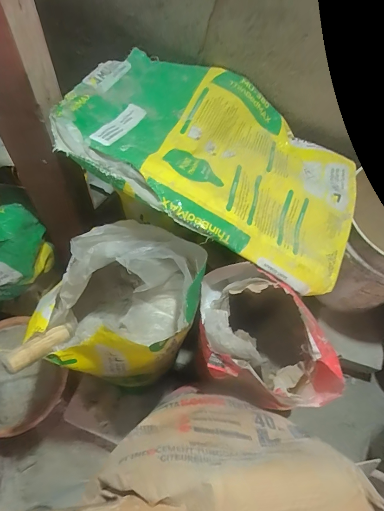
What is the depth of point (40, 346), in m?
0.525
